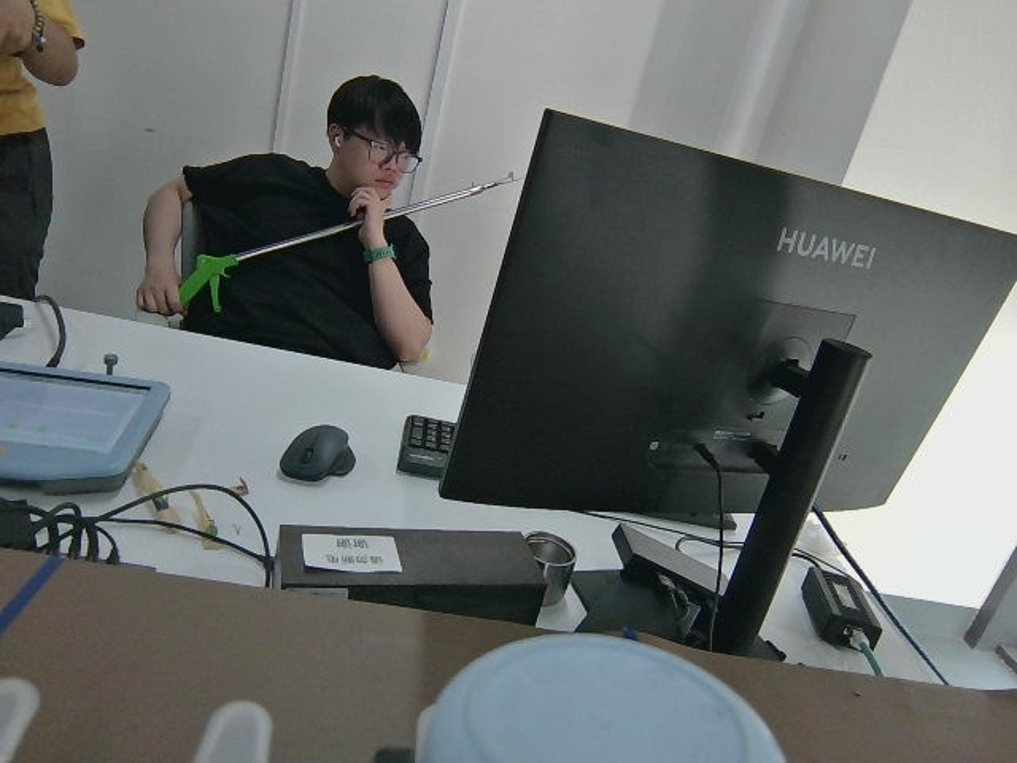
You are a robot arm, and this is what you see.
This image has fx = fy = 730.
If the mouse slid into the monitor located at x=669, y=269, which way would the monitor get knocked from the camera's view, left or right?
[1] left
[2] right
2
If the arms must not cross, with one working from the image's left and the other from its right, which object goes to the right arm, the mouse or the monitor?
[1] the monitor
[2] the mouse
1
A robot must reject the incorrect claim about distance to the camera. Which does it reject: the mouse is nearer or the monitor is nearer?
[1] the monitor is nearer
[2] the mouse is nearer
2
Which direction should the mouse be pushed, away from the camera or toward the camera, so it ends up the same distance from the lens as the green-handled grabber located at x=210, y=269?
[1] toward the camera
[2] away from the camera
2
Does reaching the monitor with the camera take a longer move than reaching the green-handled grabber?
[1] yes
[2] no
2
